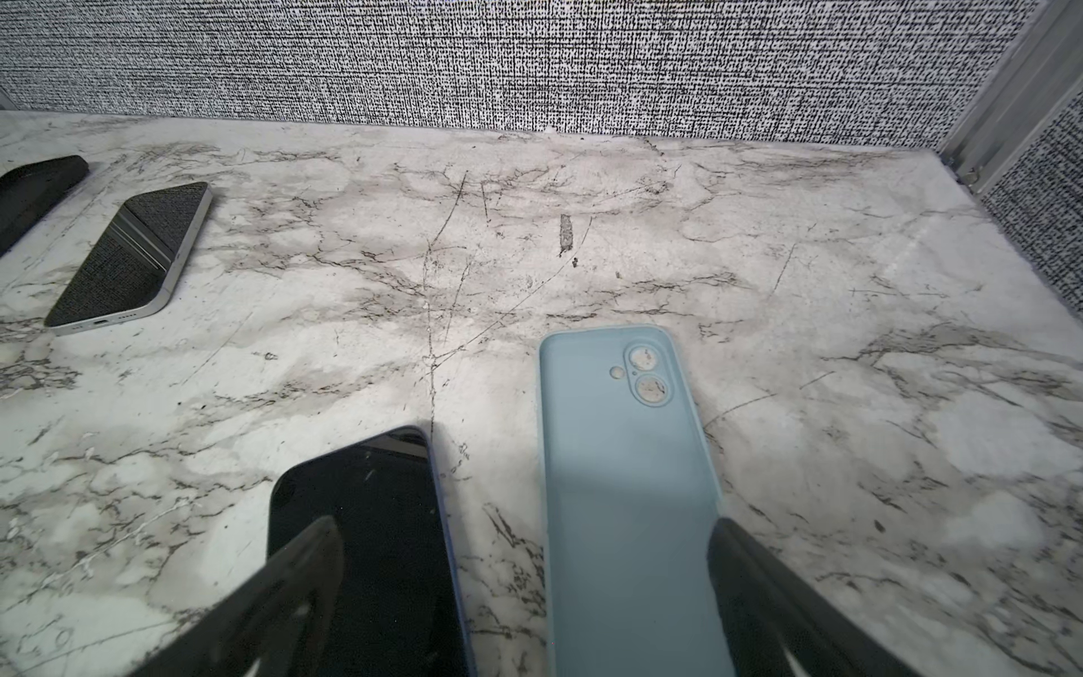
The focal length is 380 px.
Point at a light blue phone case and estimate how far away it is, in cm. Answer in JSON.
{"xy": [633, 495], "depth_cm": 16.7}
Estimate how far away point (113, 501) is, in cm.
17.8
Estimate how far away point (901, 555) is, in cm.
14.7
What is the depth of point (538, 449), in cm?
18.2
